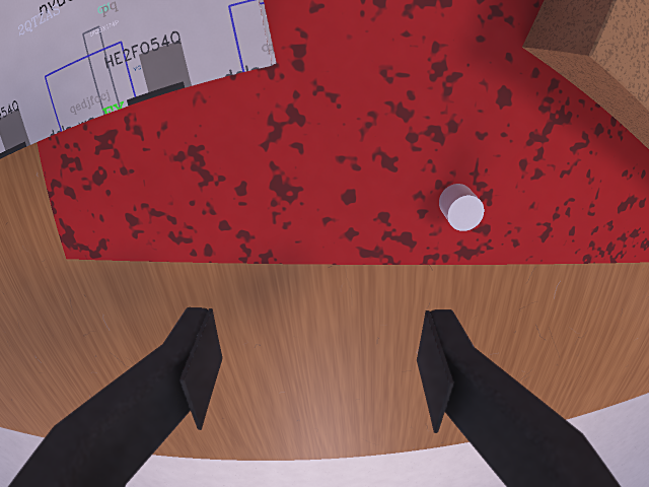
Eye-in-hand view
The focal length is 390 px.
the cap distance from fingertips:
8.2 cm
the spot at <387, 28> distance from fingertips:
11.6 cm
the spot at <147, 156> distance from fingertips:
10.8 cm
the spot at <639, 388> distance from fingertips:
33.8 cm
